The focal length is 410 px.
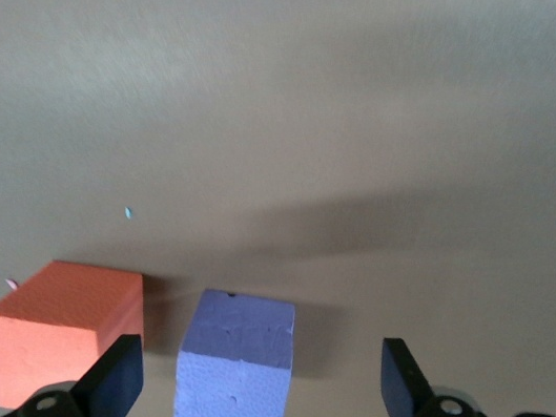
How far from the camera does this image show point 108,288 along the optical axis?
24.5cm

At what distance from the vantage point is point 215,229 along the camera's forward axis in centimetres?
24.8

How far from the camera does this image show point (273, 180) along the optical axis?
0.235 m

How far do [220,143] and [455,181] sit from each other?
134 millimetres

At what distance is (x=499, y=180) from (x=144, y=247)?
21.4 centimetres

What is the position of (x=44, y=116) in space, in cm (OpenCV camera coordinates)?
(-13.2, -5.3, 23.2)

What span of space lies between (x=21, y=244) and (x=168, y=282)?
0.318ft

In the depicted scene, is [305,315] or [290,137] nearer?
[290,137]

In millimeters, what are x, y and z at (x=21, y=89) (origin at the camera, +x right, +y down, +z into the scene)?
(-143, -66, 228)

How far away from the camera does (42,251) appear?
0.263 metres

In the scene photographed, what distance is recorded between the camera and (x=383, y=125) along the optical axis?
21.9cm

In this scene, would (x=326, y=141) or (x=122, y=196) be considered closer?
(x=326, y=141)

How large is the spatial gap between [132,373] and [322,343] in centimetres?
15.3

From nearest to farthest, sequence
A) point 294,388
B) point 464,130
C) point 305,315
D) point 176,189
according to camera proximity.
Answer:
1. point 464,130
2. point 176,189
3. point 305,315
4. point 294,388

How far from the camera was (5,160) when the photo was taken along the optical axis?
0.243 meters

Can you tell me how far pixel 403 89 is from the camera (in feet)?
0.697

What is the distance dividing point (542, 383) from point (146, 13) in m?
0.333

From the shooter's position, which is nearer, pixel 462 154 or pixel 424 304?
pixel 462 154

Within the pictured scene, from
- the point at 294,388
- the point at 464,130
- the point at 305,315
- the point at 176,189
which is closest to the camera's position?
the point at 464,130

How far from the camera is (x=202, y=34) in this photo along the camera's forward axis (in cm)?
21.1

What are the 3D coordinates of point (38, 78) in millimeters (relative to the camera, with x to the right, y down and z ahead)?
(-132, -72, 225)

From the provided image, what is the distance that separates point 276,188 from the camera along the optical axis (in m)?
0.236

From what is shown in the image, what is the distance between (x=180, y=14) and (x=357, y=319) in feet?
0.678
